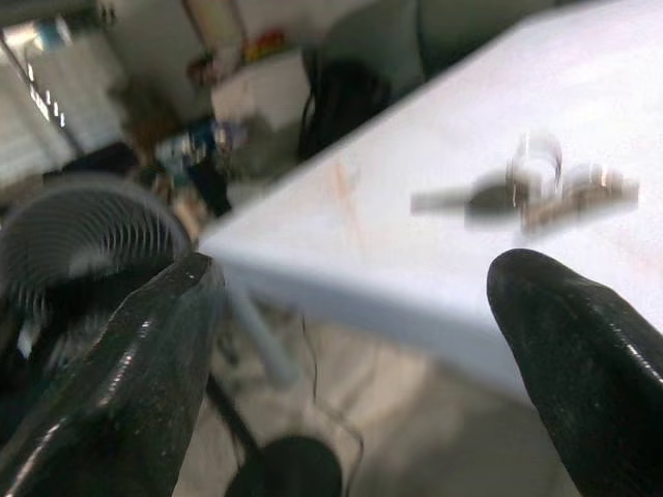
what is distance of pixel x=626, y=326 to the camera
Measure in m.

0.064

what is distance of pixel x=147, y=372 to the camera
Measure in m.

0.062

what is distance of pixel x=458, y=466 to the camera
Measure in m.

0.829

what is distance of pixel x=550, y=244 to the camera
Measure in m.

0.195

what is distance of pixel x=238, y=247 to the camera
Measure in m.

0.334

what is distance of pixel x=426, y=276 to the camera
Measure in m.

0.211

